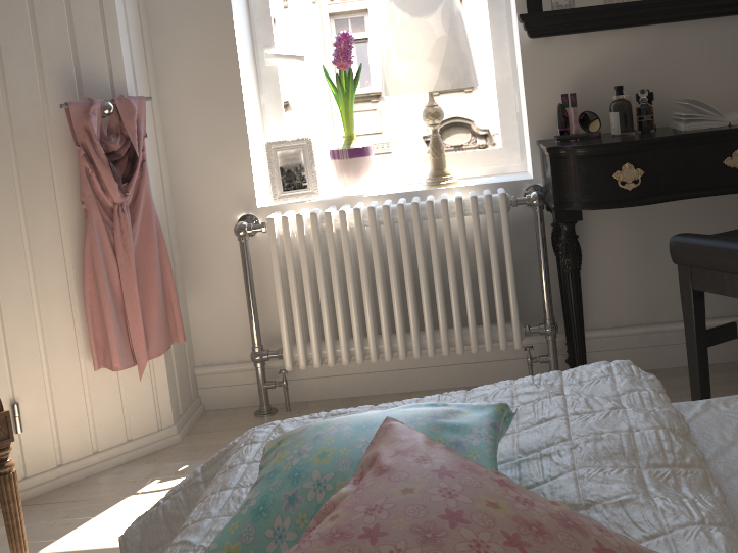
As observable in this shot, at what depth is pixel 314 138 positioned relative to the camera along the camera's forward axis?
10.8ft

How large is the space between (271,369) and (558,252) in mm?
1078

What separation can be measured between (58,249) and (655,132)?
184 centimetres

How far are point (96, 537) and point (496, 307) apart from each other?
1343 millimetres

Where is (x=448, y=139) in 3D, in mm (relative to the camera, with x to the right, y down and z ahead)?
(291, -501, 3254)

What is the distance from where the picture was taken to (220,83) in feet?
9.97

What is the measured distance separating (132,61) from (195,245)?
672 mm

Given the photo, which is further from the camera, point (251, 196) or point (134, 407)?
point (251, 196)

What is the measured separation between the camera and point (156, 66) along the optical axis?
3.05 meters

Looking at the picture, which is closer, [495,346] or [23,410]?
[23,410]

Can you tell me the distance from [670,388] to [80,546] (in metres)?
1.79

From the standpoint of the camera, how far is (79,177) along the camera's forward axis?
2.72 metres

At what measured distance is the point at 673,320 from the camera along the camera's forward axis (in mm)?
3060

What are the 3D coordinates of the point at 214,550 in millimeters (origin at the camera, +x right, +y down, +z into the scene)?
(-163, 289, 1009)

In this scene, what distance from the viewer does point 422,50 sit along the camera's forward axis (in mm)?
2886

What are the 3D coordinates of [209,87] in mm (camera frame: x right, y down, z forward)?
(-543, -644, 3046)

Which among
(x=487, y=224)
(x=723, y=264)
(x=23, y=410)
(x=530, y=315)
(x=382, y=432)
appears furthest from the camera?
(x=530, y=315)

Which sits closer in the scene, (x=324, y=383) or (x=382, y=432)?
(x=382, y=432)

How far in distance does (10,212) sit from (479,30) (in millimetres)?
1672

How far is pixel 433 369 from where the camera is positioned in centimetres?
316

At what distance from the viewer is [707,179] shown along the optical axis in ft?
8.47

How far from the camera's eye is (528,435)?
1.30 metres

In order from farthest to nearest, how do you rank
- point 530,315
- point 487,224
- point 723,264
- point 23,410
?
point 530,315
point 487,224
point 23,410
point 723,264
